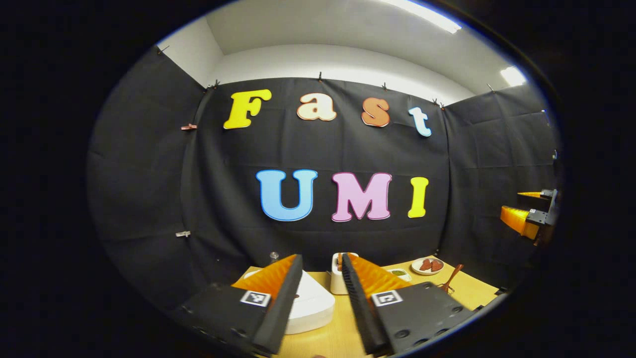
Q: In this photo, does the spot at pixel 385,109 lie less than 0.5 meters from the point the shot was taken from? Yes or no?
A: no
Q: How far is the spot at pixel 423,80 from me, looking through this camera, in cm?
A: About 96.2 centimeters from the camera.
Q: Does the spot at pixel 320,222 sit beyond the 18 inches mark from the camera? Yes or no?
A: yes
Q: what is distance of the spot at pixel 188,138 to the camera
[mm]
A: Maybe 719 millimeters.
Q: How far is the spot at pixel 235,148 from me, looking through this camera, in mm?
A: Roughly 809 millimeters from the viewpoint.
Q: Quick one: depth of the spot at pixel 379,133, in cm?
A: I'd estimate 87.0 centimeters.
